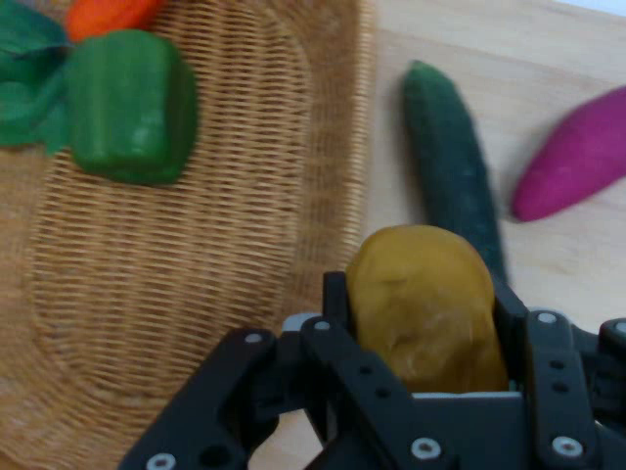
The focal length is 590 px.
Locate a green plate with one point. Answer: not in frame
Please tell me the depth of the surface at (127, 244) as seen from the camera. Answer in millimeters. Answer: approximately 368 mm
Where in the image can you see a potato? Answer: (423, 306)
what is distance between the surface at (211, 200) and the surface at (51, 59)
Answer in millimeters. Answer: approximately 142 mm
